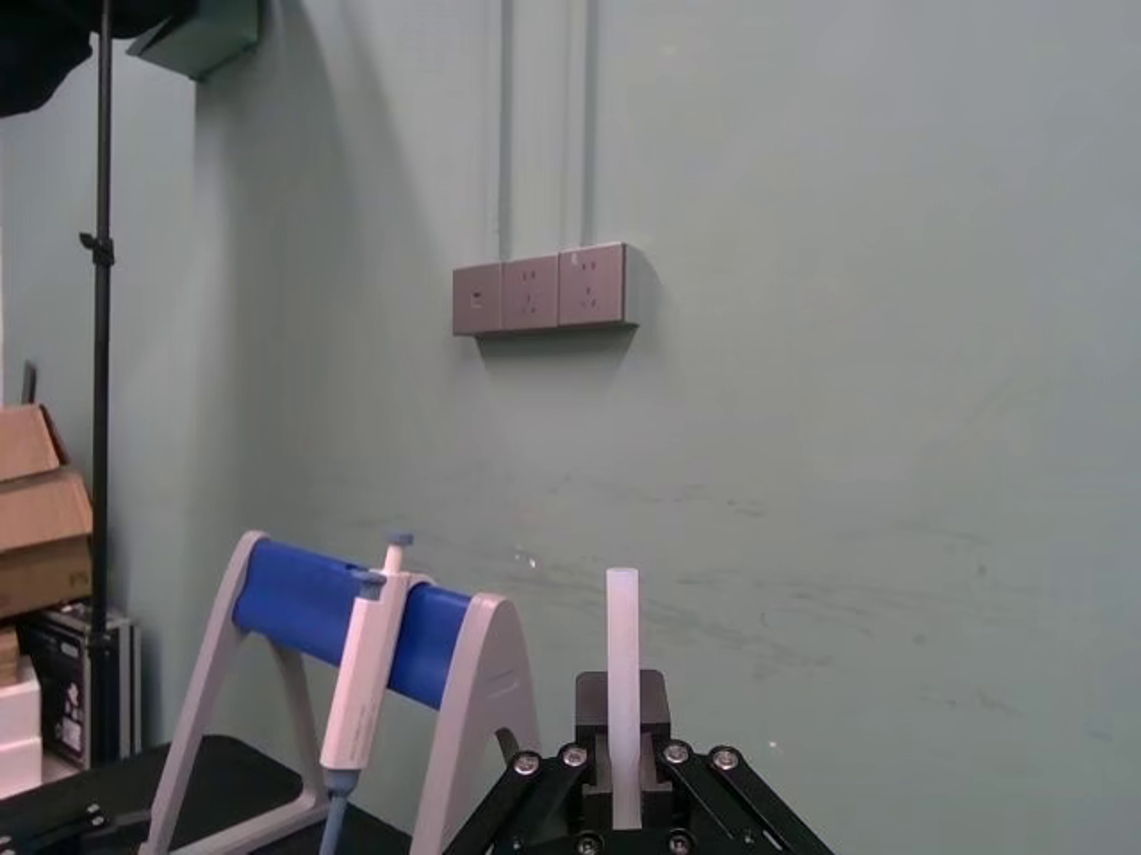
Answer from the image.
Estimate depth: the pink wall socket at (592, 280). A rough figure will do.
About 30 inches.

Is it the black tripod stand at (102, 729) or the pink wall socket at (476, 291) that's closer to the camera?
The pink wall socket.

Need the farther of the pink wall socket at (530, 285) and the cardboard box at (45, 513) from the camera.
The cardboard box.

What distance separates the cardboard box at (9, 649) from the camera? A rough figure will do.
About 56 inches.

